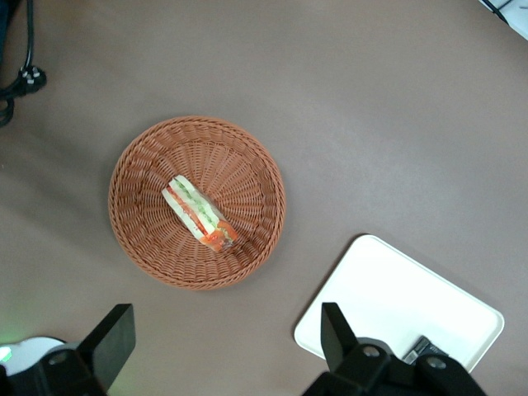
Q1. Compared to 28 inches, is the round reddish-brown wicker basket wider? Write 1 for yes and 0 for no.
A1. 0

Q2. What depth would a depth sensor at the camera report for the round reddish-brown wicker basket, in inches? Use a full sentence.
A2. From where the picture was taken, the round reddish-brown wicker basket is about 21.9 inches away.

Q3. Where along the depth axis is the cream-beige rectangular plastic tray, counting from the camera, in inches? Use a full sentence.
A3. The depth of the cream-beige rectangular plastic tray is 25.0 inches.

